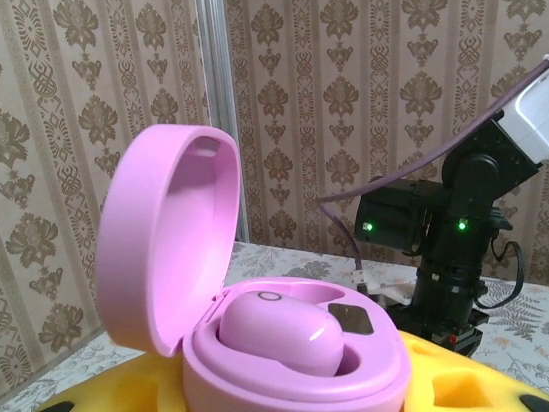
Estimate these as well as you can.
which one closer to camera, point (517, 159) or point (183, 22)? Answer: Point (517, 159)
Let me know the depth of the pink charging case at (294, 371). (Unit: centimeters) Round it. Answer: Roughly 6 cm
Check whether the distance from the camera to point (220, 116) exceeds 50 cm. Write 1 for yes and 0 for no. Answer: 1
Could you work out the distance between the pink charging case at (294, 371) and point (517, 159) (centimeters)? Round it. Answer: Roughly 32 cm
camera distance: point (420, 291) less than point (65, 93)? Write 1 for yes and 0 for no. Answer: 1
